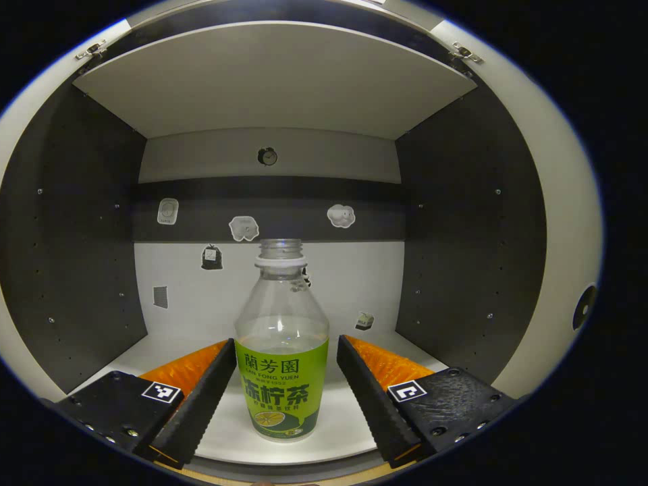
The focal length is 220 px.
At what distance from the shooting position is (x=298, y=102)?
0.256 metres

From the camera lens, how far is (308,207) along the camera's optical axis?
0.335 metres

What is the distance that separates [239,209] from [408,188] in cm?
29.7

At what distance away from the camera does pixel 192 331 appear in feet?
0.983

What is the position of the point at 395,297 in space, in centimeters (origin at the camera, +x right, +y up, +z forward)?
(13.9, -11.6, 38.7)

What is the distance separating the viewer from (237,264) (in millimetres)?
312

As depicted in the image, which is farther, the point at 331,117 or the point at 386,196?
the point at 386,196

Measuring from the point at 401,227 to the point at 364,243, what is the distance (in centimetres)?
8.4

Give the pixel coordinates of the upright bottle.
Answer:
[282,351]

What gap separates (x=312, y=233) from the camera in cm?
33.8

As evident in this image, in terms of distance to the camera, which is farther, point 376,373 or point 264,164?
point 264,164

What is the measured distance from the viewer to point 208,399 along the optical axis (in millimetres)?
72

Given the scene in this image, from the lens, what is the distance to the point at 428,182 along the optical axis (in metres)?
0.310

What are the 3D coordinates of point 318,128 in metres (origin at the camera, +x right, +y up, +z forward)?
(-0.002, 0.233, 0.339)

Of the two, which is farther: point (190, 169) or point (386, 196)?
point (386, 196)

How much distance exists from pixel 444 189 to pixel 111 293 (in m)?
0.524

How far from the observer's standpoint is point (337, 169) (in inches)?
13.70

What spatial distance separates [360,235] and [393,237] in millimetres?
67
